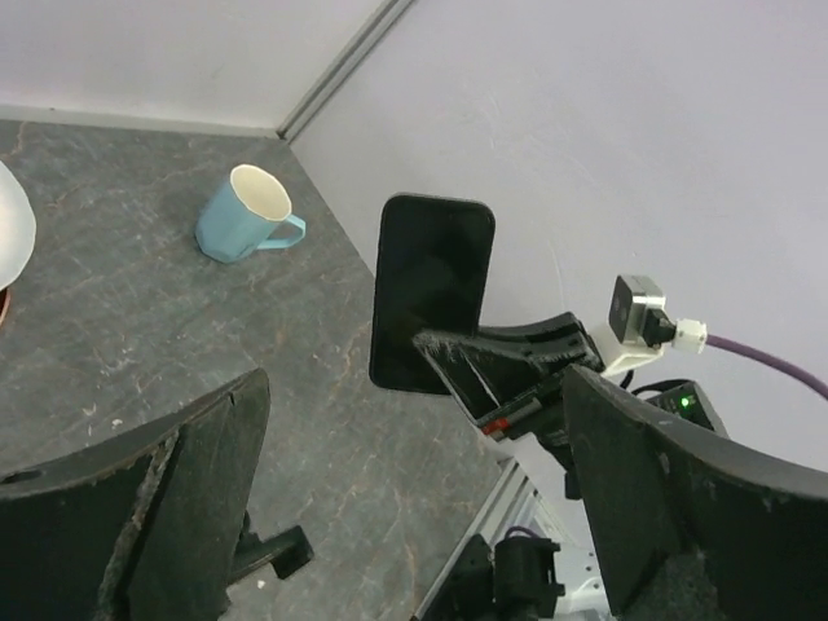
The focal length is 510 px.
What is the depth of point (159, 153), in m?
0.671
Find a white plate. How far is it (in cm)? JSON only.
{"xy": [18, 227], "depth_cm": 42.6}
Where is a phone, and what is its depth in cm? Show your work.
Pixel: (435, 239)
Edges: (375, 289), (481, 300)
Size in the image = √((481 − 375)² + (300 − 289)²) = 107 px
True size ≈ 7.4 cm
Distance from the camera = focal length × true size ÷ size in the image = 510 × 7.4 ÷ 107 = 35.3 cm
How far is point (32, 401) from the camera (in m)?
0.422
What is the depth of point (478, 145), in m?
0.801
